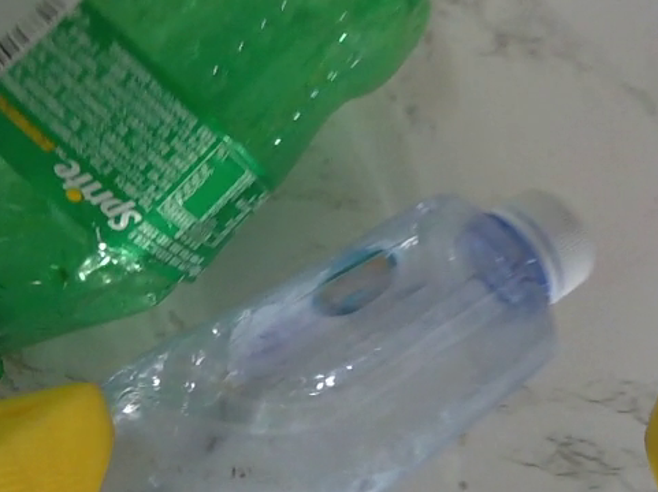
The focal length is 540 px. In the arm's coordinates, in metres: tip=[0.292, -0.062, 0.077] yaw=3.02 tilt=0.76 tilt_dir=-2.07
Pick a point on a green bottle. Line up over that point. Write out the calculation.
Green bottle: pixel (111, 138)
Where the gripper would land: (315, 392)
Gap right in the image ≈ -0.049 m
Gap up in the image ≈ 0.048 m
Image right, in the arm's axes = (cos(yaw), sin(yaw)) = (cos(3.02), sin(3.02)) = (-0.993, 0.121)
Image up, in the arm's axes = (-sin(yaw), cos(yaw)) = (-0.121, -0.993)
Move = gap right × image right + gap up × image up = -0.049 × (-0.993, 0.121) + 0.048 × (-0.121, -0.993) = (0.043, -0.054) m
Target = tip + move = (0.292, -0.062) + (0.043, -0.054) = (0.335, -0.116) m
Length of the move = √(0.043² + (-0.054)²) = 0.069 m
Lined up before moving (within 0.02 m)? 0.069 ≥ 0.02, so no
